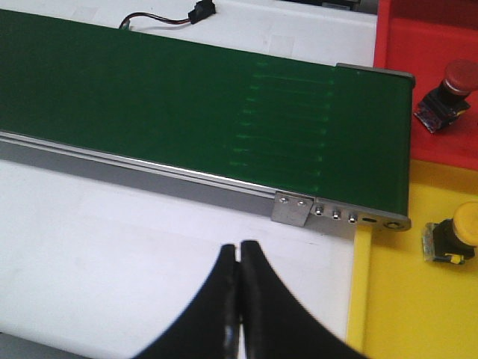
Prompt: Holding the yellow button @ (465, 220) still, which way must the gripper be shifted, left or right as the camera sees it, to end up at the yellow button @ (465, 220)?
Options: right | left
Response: right

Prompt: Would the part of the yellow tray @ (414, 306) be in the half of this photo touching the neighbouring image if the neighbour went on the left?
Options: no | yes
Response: no

